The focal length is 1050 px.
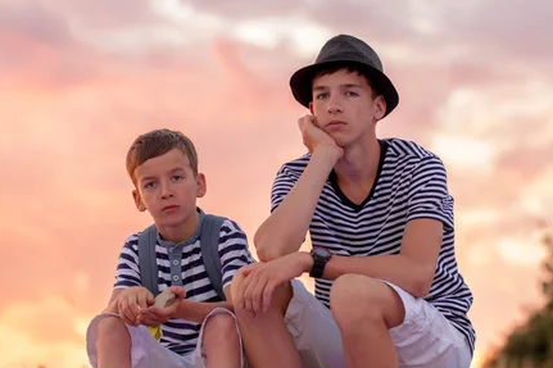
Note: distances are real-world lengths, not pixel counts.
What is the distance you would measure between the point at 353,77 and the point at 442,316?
1.44 metres

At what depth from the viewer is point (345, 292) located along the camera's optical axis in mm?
5263

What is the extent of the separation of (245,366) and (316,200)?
101 centimetres

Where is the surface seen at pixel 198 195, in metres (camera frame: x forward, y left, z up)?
(6.17, 0.46, -0.07)

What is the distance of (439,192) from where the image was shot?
19.4ft

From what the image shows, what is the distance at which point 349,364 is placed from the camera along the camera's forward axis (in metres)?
5.42

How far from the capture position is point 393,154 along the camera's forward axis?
20.5ft

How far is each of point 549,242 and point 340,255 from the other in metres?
21.6

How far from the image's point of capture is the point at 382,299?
5307 millimetres

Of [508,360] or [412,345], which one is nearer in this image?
[412,345]

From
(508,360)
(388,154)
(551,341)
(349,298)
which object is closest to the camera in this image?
(349,298)

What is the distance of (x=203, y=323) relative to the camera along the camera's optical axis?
5.66 metres

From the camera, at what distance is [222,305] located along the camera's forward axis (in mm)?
5758

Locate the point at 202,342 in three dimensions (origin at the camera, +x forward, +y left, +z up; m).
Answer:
(5.69, 0.40, -0.86)

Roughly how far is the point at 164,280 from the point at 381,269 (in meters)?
1.36

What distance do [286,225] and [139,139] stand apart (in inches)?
46.4

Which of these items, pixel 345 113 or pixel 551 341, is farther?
pixel 551 341

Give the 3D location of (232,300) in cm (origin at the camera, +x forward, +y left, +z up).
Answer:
(550, 23, -61)

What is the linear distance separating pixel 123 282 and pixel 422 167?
6.07 ft

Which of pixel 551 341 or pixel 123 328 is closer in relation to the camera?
pixel 123 328

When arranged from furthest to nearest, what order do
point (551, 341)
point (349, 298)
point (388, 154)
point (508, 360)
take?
point (508, 360)
point (551, 341)
point (388, 154)
point (349, 298)

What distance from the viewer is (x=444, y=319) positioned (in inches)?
229

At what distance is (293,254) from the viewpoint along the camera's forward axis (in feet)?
17.8
